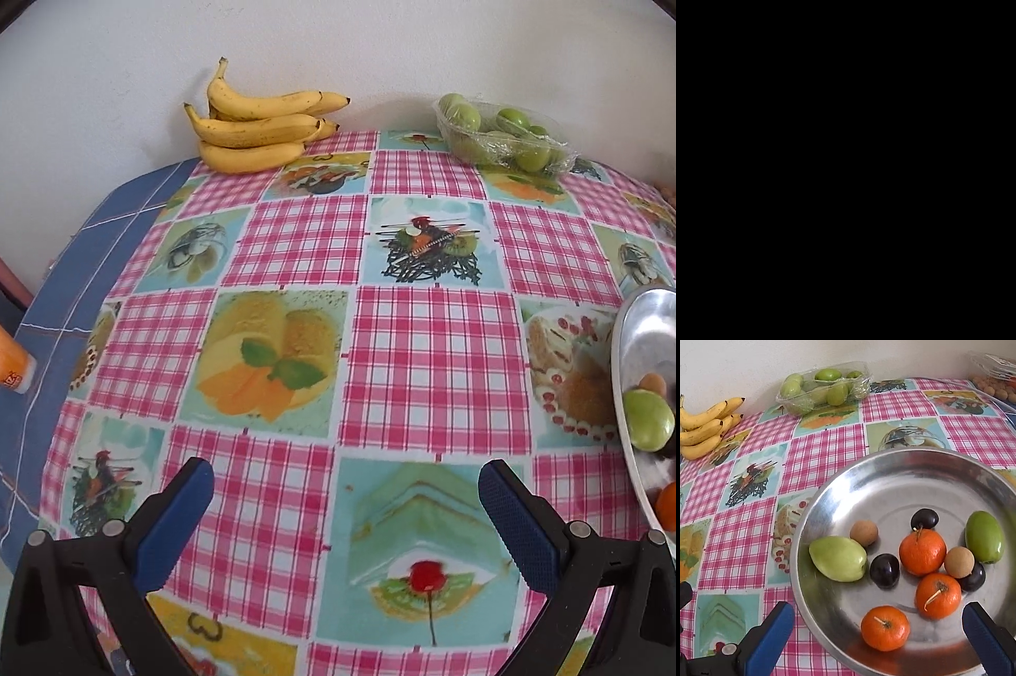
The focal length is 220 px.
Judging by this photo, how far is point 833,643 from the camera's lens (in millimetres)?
137

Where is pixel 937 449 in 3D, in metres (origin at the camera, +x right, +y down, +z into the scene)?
(0.098, -0.070, 0.226)

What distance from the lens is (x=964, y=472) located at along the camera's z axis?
216 mm

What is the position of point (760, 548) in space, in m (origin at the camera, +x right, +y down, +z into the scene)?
(-0.106, 0.046, 0.244)

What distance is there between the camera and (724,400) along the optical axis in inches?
17.08

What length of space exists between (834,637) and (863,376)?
41.3 cm

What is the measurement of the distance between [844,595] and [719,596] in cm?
16.4

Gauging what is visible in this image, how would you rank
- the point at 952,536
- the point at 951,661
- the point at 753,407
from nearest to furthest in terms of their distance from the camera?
the point at 951,661 → the point at 952,536 → the point at 753,407

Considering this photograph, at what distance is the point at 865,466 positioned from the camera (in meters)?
0.238

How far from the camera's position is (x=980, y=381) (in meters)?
0.367

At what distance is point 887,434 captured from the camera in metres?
0.311

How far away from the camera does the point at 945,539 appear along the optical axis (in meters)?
0.196

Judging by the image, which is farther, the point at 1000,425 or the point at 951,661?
the point at 1000,425

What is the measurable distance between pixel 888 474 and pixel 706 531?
286mm

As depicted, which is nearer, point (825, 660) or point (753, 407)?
point (825, 660)

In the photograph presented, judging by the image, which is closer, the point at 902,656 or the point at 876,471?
the point at 902,656

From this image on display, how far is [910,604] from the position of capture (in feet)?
0.552

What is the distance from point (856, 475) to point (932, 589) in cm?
14.5

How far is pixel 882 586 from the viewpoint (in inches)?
6.90

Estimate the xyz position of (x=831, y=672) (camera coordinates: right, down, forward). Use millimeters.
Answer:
(-19, 139, 148)

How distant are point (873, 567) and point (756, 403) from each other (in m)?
0.529

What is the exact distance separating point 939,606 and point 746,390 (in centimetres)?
60.5

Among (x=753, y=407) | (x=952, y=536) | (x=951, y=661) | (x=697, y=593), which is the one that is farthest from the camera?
(x=753, y=407)
